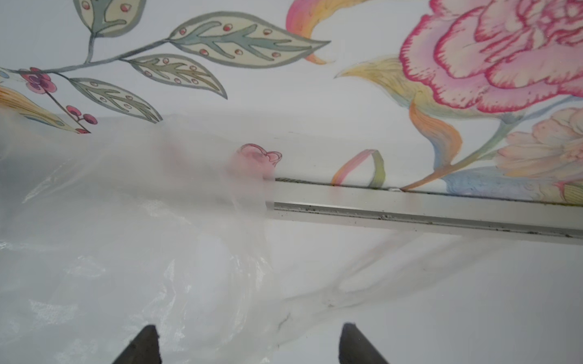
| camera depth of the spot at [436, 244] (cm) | 25.8 |
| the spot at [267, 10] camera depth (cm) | 14.1 |
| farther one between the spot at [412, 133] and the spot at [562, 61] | spot at [412, 133] |
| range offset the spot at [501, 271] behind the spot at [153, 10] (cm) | 11.5 |
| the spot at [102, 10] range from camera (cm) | 13.6 |
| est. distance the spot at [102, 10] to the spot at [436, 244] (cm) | 29.1 |
